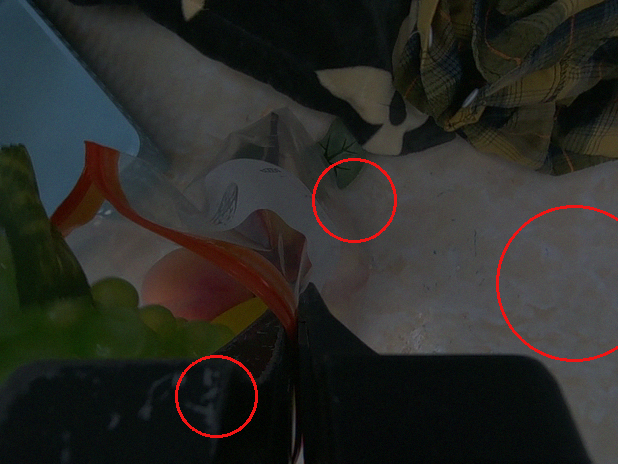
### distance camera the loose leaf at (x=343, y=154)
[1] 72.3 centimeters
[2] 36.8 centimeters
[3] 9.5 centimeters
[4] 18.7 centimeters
2

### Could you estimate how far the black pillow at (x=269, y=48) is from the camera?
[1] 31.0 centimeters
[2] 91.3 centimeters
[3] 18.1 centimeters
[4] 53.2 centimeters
1

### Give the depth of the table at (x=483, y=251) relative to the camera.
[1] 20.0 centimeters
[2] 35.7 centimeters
2

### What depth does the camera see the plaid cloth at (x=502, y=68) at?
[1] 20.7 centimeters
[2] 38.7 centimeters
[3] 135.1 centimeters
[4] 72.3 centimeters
1

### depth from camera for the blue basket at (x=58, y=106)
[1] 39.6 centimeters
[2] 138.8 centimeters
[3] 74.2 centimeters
1

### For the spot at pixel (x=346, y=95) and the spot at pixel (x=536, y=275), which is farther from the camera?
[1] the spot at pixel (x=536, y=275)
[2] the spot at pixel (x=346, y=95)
1

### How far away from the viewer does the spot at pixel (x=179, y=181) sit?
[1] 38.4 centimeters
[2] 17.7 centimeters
1

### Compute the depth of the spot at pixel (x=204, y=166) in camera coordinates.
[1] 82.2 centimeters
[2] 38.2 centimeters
2

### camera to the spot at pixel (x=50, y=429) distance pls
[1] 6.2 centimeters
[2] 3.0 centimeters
2

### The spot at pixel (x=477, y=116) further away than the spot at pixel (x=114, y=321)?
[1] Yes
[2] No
1

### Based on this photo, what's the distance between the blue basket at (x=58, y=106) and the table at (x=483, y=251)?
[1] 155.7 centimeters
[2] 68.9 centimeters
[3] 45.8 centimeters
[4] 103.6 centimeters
3

